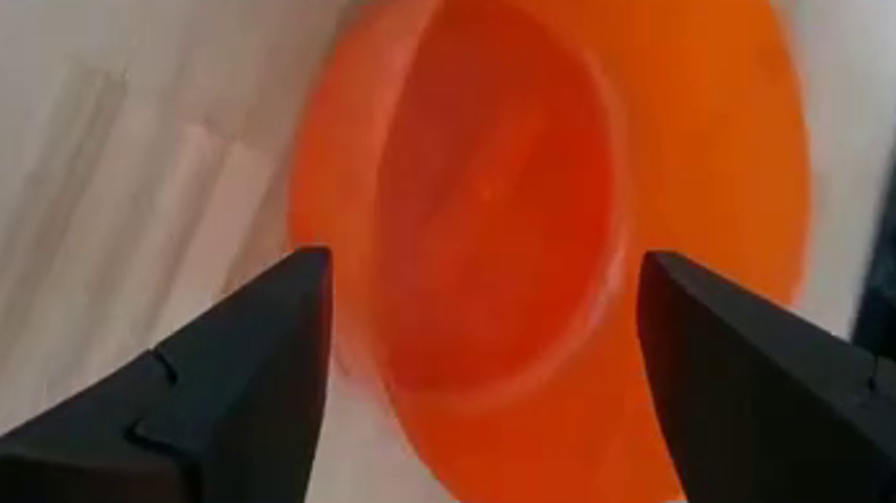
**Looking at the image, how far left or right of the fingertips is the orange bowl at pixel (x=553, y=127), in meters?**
Estimate: 0.021 m right.

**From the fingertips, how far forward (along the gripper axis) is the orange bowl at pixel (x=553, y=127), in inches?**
Around 3.8 in forward.

